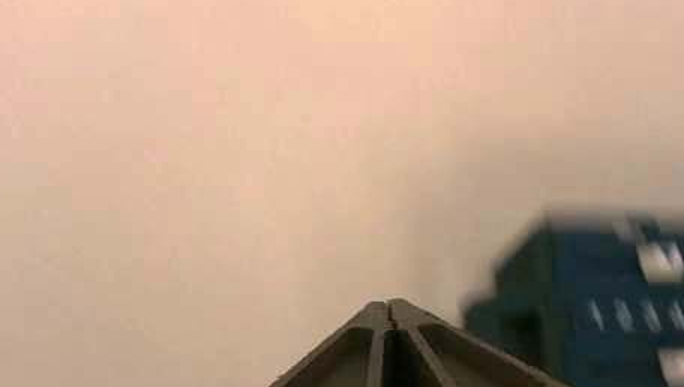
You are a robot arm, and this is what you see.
Seen from the camera, the spot at pixel (191, 218) lies at a depth of 16.7 inches.
Seen from the camera, the box at (596, 362) lies at a depth of 12.7 inches.
The Euclidean distance from the spot at pixel (447, 219) to the box at (596, 362) measures 5.7 inches.
As the crow flies, the spot at pixel (78, 266) to the spot at pixel (443, 11) is 12.6 inches.
